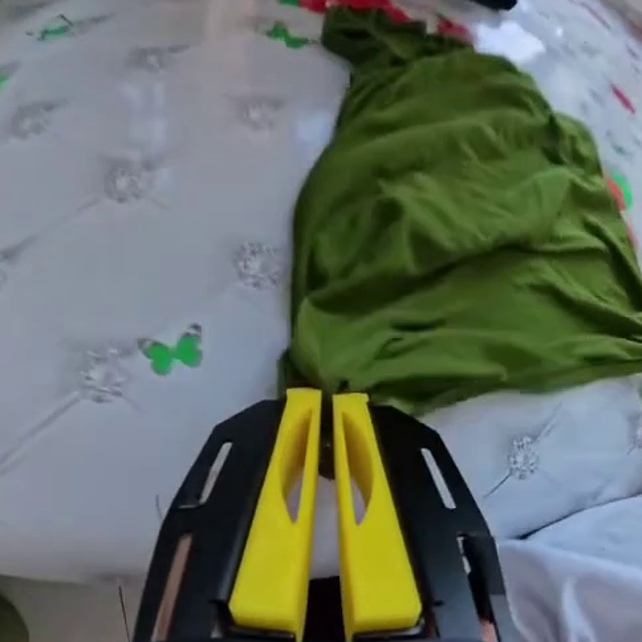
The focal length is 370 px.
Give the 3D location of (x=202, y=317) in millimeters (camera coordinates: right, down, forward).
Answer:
(-80, -4, 248)

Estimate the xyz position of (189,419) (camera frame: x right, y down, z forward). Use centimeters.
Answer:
(-8.5, 6.0, 22.3)

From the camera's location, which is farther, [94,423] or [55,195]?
[55,195]

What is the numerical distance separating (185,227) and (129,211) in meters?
0.046

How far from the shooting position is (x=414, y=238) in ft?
0.916

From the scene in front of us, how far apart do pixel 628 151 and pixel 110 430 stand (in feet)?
2.867

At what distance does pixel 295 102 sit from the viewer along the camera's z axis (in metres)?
0.330

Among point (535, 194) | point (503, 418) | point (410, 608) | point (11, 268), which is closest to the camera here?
point (410, 608)

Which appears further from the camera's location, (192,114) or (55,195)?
(192,114)

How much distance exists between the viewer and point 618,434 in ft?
1.049

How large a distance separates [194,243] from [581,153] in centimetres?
47.0

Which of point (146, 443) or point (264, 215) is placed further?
point (264, 215)

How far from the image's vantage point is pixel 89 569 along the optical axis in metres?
0.184

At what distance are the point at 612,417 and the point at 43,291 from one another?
1.764 ft

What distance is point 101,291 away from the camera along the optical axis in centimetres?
23.6

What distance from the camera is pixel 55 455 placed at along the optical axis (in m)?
0.193

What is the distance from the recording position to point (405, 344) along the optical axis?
270mm

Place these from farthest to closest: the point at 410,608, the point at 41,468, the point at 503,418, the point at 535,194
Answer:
1. the point at 535,194
2. the point at 503,418
3. the point at 41,468
4. the point at 410,608

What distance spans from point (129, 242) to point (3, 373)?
128 millimetres

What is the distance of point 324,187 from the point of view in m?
0.289

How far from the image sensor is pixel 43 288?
0.742ft

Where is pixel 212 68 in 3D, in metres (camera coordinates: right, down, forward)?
(-0.105, -0.252, 0.321)

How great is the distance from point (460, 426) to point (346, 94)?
0.330 meters
